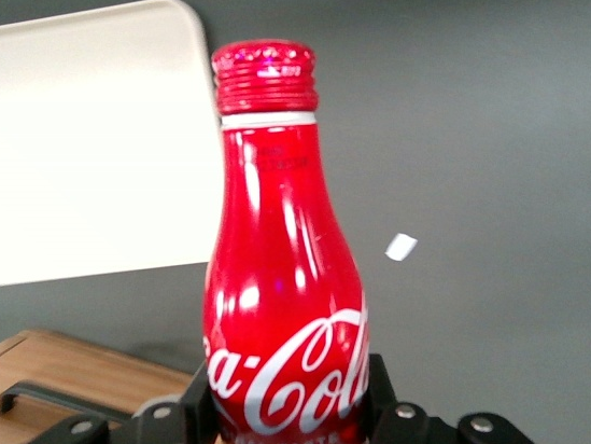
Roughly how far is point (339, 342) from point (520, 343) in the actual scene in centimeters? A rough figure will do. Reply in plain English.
That's roughly 43 cm.
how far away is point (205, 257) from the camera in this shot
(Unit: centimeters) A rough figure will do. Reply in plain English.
Looks like 46 cm.
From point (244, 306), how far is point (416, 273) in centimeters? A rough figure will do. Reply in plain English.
Around 37 cm.
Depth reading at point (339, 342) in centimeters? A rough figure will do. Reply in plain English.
Looks like 11 cm.
